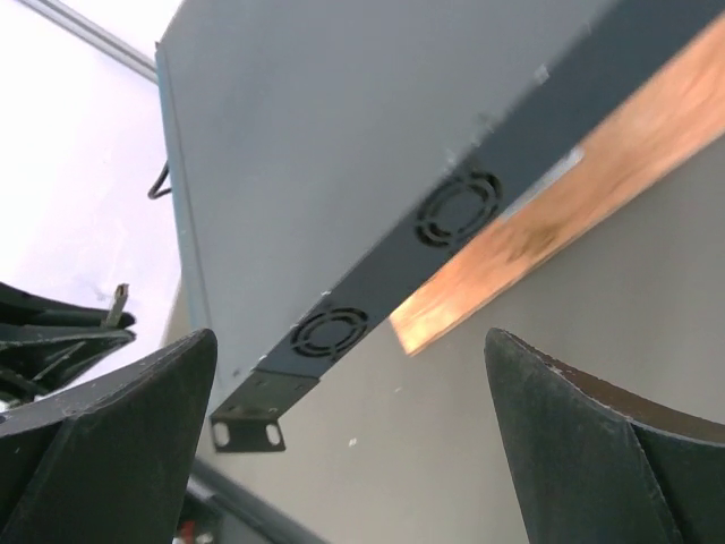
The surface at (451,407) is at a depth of 18.5 inches.
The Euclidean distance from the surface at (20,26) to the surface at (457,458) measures 38.2 inches.
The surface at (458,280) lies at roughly 19.4 inches from the camera.
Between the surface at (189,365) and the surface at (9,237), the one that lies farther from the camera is the surface at (9,237).
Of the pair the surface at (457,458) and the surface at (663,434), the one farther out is the surface at (457,458).
